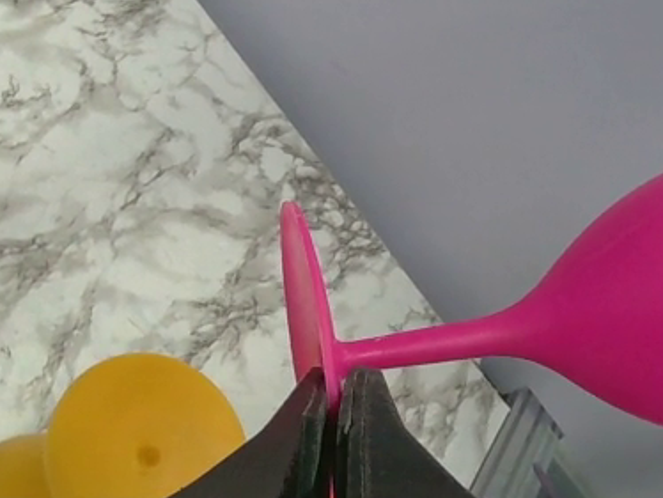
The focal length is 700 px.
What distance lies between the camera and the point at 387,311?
0.829 meters

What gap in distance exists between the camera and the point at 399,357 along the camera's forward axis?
0.506ft

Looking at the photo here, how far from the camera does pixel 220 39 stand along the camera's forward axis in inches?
34.06

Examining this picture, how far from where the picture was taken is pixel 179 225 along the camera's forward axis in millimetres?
693

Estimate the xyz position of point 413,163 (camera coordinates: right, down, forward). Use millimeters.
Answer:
(101, -102, 848)

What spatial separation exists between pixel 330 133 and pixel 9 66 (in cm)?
37.6

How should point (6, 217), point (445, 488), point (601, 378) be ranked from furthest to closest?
point (6, 217), point (601, 378), point (445, 488)

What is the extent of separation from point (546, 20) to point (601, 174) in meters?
0.170

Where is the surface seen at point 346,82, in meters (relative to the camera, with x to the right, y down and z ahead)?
(0.019, -0.200, 0.854)

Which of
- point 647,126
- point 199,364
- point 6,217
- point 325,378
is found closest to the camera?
point 325,378

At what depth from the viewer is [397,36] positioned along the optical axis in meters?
0.801

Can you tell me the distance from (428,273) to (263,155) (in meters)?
0.259

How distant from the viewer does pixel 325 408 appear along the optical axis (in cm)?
11.7

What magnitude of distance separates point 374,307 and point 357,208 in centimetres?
15.5

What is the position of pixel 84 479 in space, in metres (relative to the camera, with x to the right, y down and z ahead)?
(-0.079, 0.074, 0.223)

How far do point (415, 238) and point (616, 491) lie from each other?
0.458 m

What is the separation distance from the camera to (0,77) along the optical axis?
64.4 cm

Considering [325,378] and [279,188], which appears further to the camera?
[279,188]

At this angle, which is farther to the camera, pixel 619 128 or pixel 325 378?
pixel 619 128

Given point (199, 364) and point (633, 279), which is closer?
point (633, 279)

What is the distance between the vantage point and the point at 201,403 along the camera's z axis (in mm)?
263

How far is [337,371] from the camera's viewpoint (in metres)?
0.140

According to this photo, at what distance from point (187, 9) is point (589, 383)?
0.792 m
